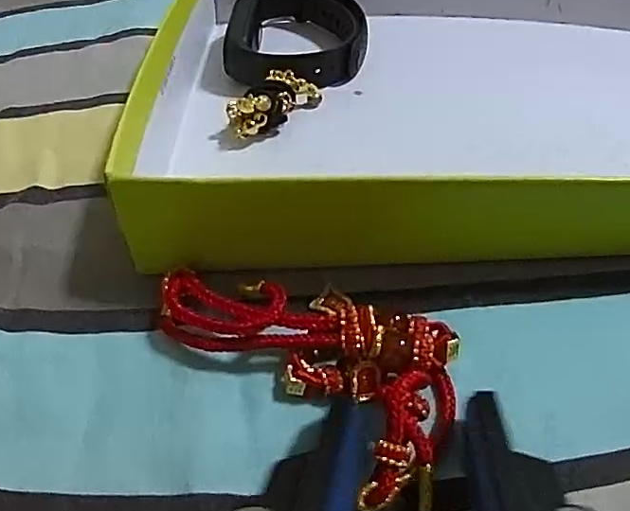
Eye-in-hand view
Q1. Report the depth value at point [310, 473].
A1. Approx. 9.0 centimeters.

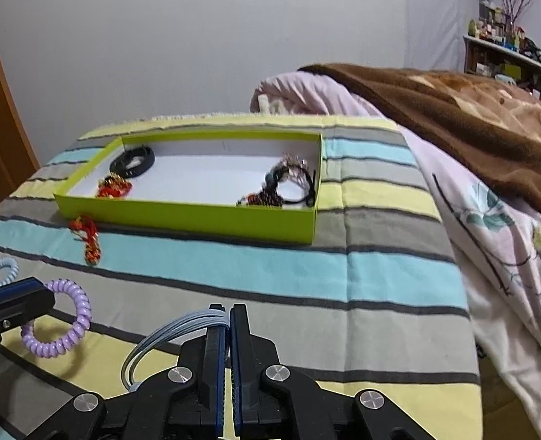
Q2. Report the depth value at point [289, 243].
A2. Approx. 24.4 centimeters.

